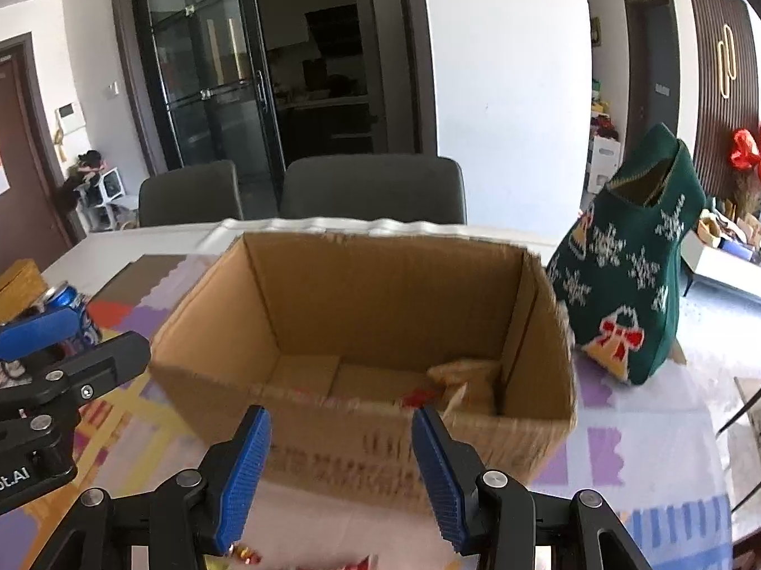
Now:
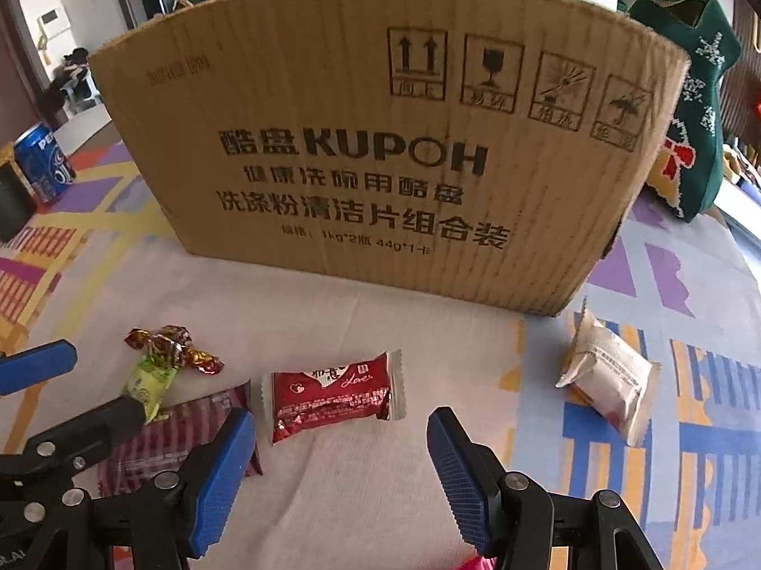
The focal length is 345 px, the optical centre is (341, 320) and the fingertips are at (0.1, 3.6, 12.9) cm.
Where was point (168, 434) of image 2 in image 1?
out of view
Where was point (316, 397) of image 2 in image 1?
out of view
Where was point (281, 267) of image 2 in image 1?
[293, 488]
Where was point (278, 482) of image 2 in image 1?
out of view
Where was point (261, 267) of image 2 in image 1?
[280, 486]
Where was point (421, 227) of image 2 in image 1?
[394, 472]
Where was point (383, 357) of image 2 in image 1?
[367, 559]
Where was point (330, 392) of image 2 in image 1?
out of view
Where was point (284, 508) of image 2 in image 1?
out of view
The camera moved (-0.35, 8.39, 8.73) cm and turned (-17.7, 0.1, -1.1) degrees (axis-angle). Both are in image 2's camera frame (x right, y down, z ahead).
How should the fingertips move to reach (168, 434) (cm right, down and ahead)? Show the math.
In image 1: out of view, so can't triangulate
Depth by eye ~ 14.3 cm
Right of the camera ~ -8.2 cm
Down from the camera ~ 5.4 cm
From the fingertips = (right, down, depth) - fingertips = (-8.2, 5.4, 14.3) - (0.1, 3.6, 12.9) = (-8.3, 1.8, 1.4) cm
If I closed now, would that point be between the fingertips? no
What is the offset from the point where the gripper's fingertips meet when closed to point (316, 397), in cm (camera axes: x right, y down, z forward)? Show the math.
In image 1: out of view, so can't triangulate
Depth by eye ~ 13.7 cm
Right of the camera = (x - centre x) * depth / focal length = (316 - 341) * 13.7 / 345 = -1.0 cm
Down from the camera = (y - centre y) * depth / focal length = (397 - 320) * 13.7 / 345 = 3.1 cm
From the fingertips = (right, down, depth) - fingertips = (-1.0, 3.1, 13.7) - (0.1, 3.6, 12.9) = (-1.1, -0.5, 0.8) cm
If I closed now, would that point be between the fingertips? maybe
